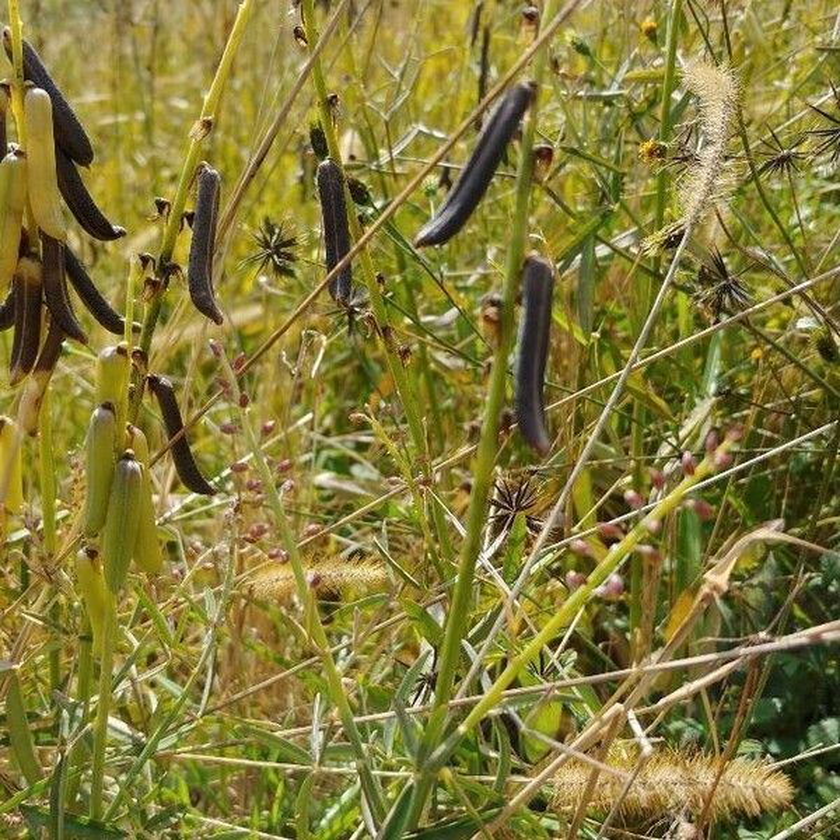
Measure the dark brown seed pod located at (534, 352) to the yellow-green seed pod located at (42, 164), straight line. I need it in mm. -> 160 millimeters
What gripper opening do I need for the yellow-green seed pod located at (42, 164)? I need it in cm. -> 0.8 centimeters
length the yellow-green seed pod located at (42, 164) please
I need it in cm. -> 4.1 centimeters
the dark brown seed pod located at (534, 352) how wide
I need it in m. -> 0.007 meters
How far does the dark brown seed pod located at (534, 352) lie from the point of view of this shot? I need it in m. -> 0.527 meters
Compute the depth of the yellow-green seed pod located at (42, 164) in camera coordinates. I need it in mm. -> 601 millimeters
